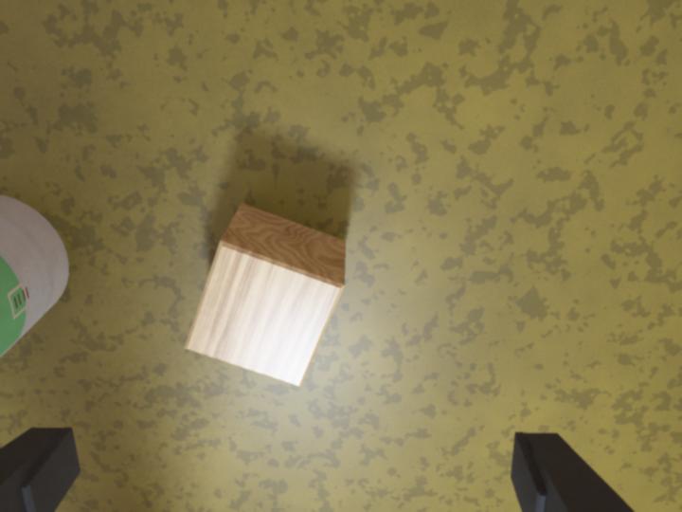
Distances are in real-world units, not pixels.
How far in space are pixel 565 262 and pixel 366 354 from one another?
0.326ft

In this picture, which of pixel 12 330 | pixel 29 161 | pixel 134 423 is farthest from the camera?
pixel 134 423

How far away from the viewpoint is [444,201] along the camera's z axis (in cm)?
25.7

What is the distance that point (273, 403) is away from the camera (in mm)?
297

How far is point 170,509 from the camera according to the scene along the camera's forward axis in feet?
1.064

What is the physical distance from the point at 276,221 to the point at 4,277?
10.4cm

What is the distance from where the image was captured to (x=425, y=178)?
0.253 m

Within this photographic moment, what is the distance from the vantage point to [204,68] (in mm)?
238

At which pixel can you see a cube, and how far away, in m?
(269,295), 0.222 m

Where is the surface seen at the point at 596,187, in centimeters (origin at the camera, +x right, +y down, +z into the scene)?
(10.7, -2.9, 25.3)

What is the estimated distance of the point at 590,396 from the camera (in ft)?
0.959

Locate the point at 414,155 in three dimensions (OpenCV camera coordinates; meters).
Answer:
(0.030, -0.042, 0.249)

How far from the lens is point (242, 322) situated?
0.226m

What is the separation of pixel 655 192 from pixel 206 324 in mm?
192

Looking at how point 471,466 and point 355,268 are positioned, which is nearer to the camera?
point 355,268

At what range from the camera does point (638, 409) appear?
0.967 feet

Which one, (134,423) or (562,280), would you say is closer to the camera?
(562,280)

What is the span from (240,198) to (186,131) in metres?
0.035
